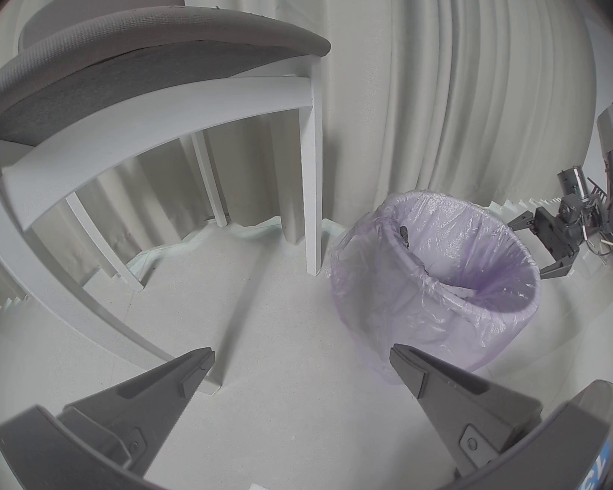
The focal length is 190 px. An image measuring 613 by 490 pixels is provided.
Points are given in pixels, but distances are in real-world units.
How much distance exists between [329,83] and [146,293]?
0.709 meters

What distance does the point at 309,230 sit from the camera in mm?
373

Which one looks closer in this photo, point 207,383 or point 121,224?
point 207,383

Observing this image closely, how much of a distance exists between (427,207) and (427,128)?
0.278 meters

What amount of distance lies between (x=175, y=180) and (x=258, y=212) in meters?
0.266

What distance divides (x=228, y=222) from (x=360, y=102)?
54.0cm

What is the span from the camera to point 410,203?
0.268 m

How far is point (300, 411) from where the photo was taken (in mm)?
253

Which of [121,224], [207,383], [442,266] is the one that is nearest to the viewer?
[207,383]

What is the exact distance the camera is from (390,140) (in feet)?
1.568

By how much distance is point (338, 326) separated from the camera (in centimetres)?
36.9

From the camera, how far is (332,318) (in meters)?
0.381

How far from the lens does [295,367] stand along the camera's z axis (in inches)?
12.17

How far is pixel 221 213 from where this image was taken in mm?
603

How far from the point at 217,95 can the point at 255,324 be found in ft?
1.255

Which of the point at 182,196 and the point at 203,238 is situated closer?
the point at 182,196

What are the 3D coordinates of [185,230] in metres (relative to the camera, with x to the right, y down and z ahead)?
(-0.384, -0.049, 0.545)

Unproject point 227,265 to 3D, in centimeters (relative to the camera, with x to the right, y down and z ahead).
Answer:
(-21.7, 5.5, 50.0)

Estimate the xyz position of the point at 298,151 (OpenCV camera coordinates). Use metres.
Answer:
(-0.016, -0.200, 0.391)

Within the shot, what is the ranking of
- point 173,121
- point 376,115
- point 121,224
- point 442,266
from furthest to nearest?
point 121,224 → point 376,115 → point 442,266 → point 173,121

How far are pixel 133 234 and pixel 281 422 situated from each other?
650 mm

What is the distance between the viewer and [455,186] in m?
0.582
